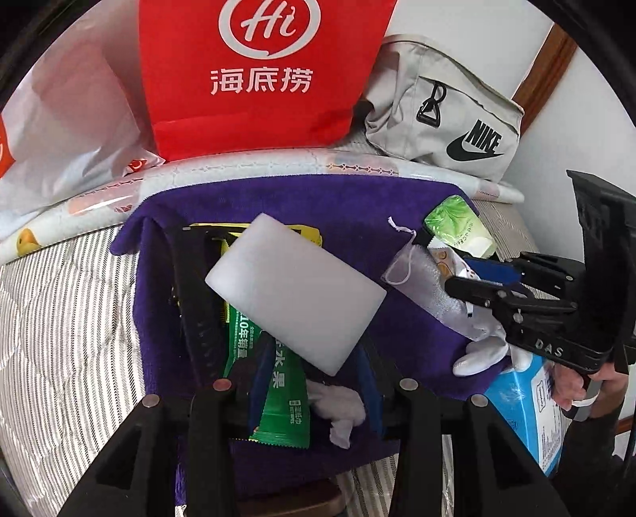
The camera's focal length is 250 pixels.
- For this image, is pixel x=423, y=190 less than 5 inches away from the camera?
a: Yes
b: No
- b
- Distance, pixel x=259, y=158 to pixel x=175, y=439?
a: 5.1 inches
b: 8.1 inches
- b
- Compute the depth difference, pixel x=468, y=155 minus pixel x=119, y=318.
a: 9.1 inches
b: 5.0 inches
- b
